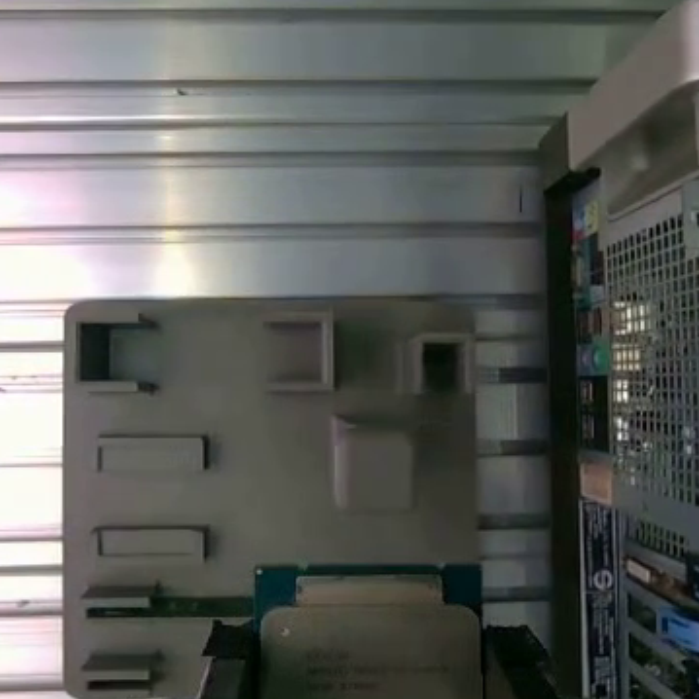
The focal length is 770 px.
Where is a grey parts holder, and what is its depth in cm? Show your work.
Pixel: (244, 435)
Edges: (65, 500), (474, 497)
Span in the image = √((474 - 65)² + (500 - 497)²) = 409 px
True span ≈ 21.6 cm
Distance from the camera = focal length × true span / span in the image = 770 × 21.6 / 409 = 40.7 cm
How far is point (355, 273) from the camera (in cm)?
41.7
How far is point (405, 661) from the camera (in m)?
0.143
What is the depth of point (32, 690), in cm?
40.6
